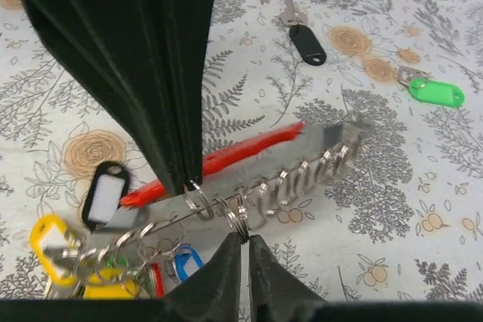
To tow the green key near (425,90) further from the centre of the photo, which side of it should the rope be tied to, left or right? Right.
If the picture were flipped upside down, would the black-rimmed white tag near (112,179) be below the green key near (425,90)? No.
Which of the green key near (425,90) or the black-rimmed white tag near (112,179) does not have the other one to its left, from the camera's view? The black-rimmed white tag.
